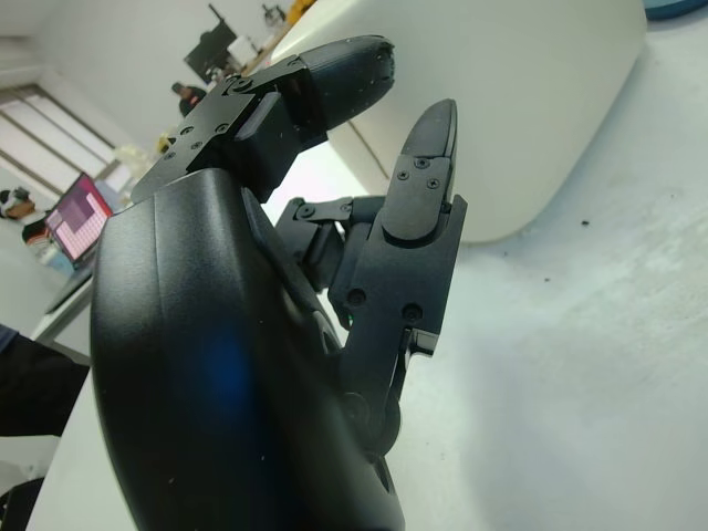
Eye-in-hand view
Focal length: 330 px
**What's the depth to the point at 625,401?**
0.118 m

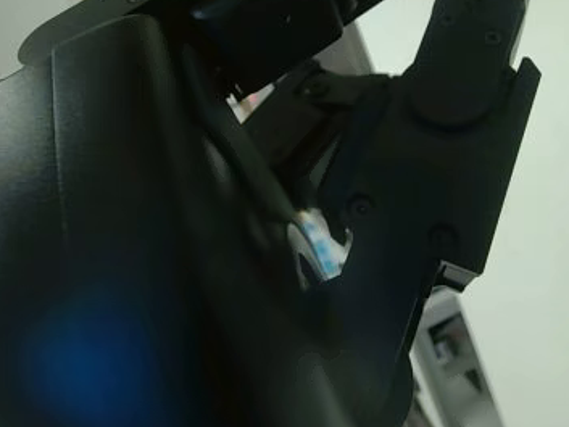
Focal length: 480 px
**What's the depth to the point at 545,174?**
0.346 m

